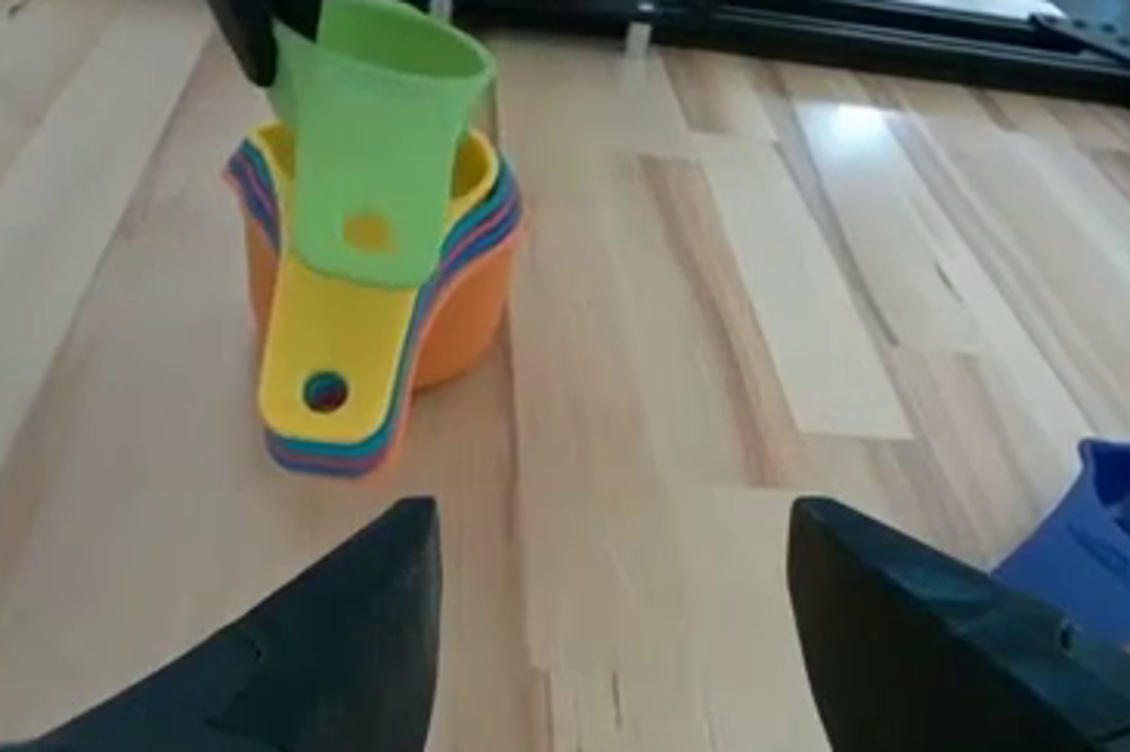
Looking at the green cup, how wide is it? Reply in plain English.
It's about 4.7 cm across.

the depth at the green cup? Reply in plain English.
The green cup sits about 23.7 cm away.

